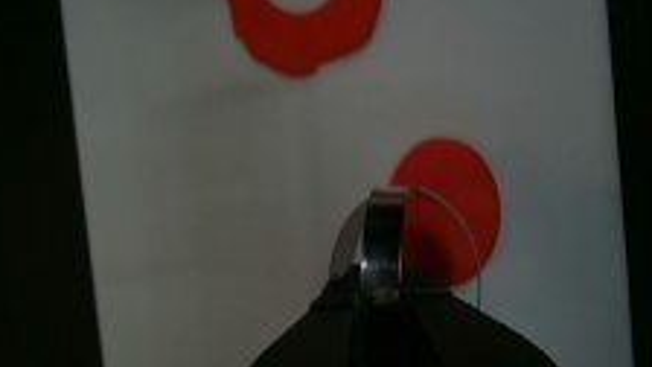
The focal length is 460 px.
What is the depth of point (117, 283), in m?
0.245
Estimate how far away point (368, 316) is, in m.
0.115
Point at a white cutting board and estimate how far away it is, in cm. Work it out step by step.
Position in the image: (219, 187)
Edges: (83, 172), (613, 124)
Span in the image = √((613 - 83)² + (172 - 124)²) = 532 px
Real span ≈ 26.8 cm
Depth = focal length · real span / span in the image = 460 · 26.8 / 532 = 23.2 cm
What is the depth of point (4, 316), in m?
0.258
